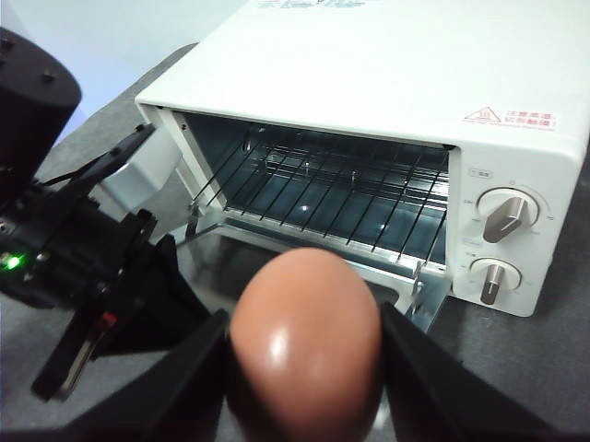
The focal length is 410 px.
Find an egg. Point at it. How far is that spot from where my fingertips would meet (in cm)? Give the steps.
Where the fingertips would meet: pixel (305, 319), depth ≈ 12.3 cm
Egg: pixel (306, 384), depth ≈ 9.1 cm
Forward = object depth - fingertip depth = 9.1 - 12.3 = -3.2 cm
Right of the fingertips ≈ 0.0 cm
Down from the fingertips ≈ 0.6 cm
Straight-line distance = sqrt(forward^2 + right^2 + down^2) = sqrt((-3.2)^2 + 0.0^2 + 0.6^2) = 3.3 cm
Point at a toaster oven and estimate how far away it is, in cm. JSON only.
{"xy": [404, 137], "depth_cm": 27.1}
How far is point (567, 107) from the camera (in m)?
0.25
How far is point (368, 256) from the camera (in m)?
0.40
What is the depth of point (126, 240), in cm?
26.8
